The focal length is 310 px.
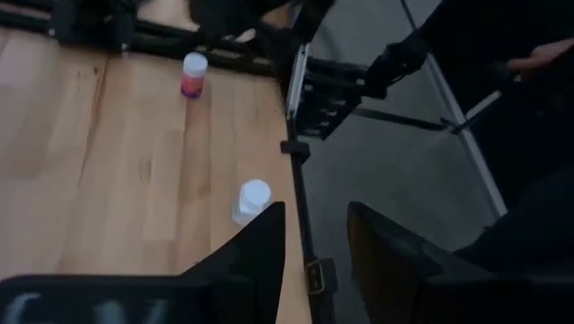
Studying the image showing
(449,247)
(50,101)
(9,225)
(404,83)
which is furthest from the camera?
(404,83)

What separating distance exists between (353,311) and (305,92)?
3.569 ft

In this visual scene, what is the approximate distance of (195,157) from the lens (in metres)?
0.521

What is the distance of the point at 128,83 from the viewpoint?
0.541 meters

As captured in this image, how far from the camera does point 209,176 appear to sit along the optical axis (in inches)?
20.23

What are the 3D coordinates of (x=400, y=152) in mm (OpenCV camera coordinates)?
(755, -62, 2023)

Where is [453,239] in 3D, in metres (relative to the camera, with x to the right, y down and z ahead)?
(0.996, 0.467, 1.812)

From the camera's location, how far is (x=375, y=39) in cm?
263.0

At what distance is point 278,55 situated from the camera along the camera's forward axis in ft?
1.343

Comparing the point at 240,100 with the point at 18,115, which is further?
the point at 240,100

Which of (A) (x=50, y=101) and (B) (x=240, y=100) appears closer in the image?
(A) (x=50, y=101)

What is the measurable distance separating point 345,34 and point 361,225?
2.653 m

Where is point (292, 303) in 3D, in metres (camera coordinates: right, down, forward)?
(0.009, 0.215, 0.463)

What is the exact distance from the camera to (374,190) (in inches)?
69.64

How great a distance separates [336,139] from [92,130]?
4.939 feet

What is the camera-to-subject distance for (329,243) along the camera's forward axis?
1490 millimetres

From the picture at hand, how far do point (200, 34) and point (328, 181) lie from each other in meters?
1.220

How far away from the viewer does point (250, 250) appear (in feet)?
0.225

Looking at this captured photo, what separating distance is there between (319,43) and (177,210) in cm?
208.9

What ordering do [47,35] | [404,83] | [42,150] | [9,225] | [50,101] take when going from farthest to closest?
1. [404,83]
2. [47,35]
3. [50,101]
4. [42,150]
5. [9,225]

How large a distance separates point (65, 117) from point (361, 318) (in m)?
1.359

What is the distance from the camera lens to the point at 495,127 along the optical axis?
2158mm

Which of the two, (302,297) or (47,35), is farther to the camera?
(47,35)
